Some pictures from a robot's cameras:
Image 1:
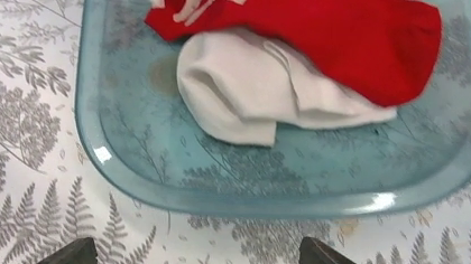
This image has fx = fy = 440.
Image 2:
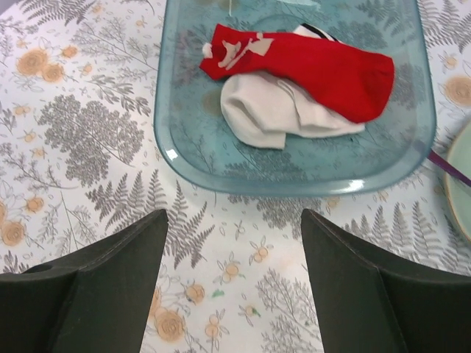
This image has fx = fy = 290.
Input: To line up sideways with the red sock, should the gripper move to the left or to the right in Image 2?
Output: right
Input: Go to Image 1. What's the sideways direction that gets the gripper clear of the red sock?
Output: left
